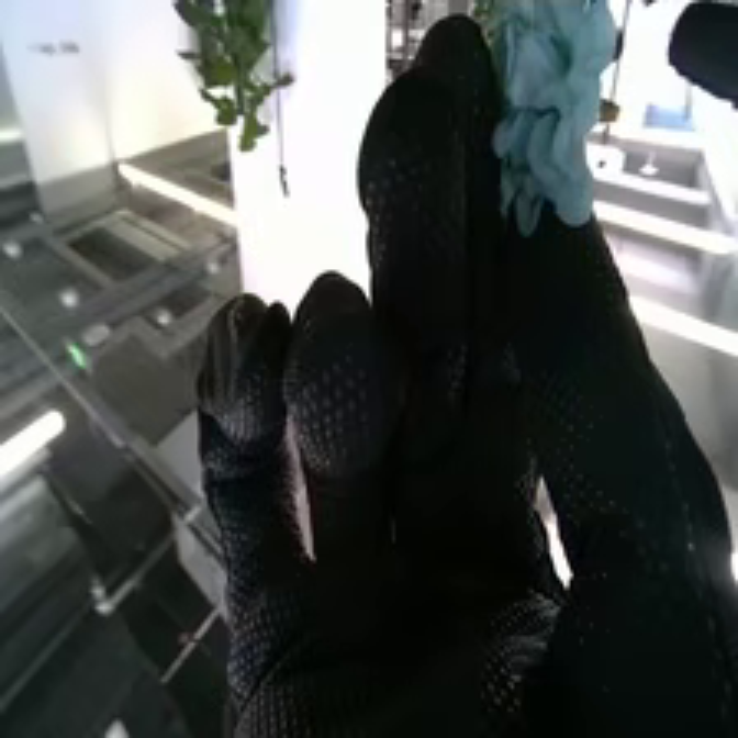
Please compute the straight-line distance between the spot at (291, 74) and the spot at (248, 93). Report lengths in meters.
~0.32m
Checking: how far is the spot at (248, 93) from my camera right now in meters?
~2.61m
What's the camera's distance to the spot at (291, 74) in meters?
~2.55m
